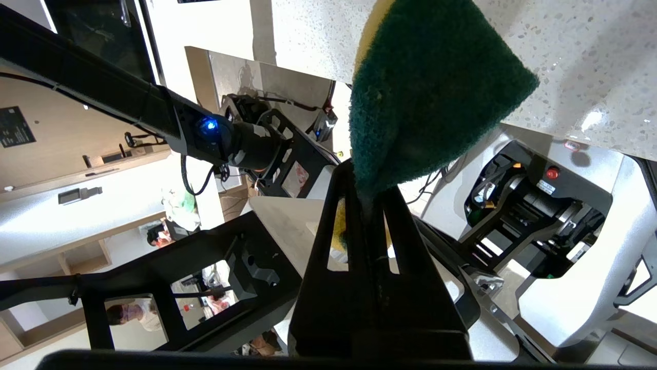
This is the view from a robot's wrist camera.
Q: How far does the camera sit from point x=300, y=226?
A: Approx. 12.4 inches.
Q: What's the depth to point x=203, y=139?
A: Approx. 20.7 inches.
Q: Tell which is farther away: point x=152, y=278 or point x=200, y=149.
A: Point x=200, y=149.
